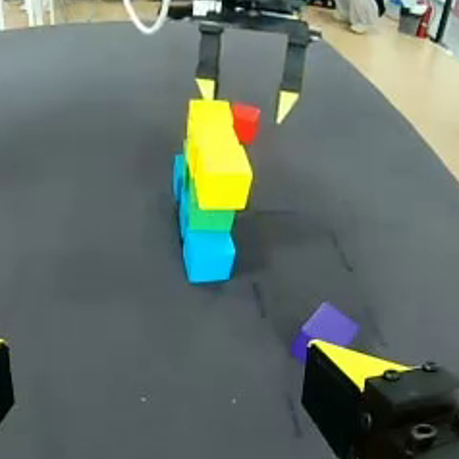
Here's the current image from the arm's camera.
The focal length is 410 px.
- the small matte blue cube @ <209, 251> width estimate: 3.5 cm.
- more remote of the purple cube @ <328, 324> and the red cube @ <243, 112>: The red cube.
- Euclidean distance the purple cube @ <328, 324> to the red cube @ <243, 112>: 25.4 cm.
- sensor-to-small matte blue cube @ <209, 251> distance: 27.6 cm.
